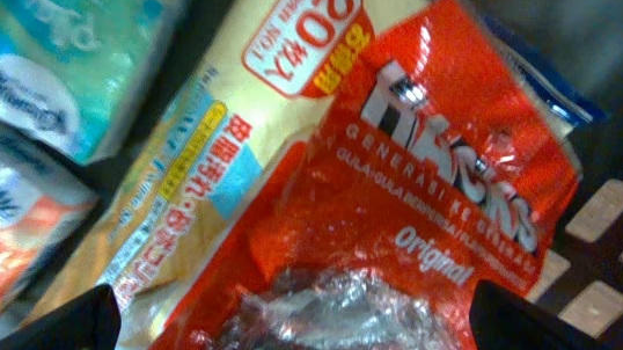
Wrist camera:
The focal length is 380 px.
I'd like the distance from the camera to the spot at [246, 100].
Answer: 11.7 cm.
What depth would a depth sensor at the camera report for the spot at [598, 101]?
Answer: 16.4 cm.
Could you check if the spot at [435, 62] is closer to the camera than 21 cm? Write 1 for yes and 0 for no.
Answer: 1
